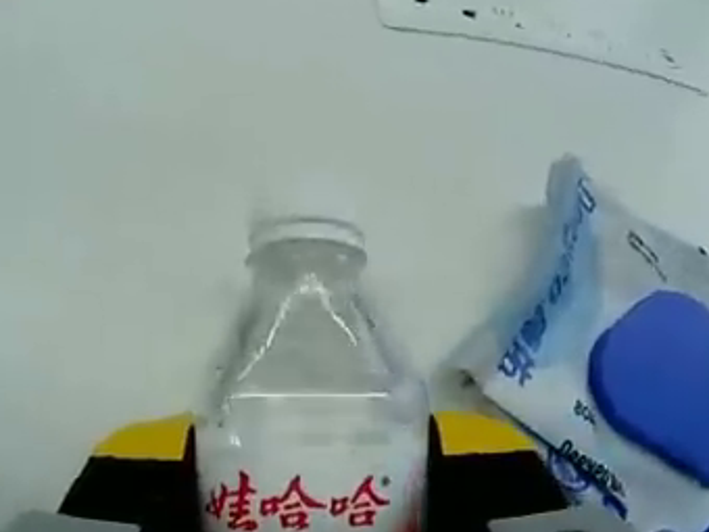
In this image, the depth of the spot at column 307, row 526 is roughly 7.3 centimetres.
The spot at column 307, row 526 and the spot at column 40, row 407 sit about 11.6 centimetres from each other.
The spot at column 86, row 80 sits 19.5 centimetres from the camera.
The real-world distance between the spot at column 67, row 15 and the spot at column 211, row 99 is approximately 16.1 centimetres.
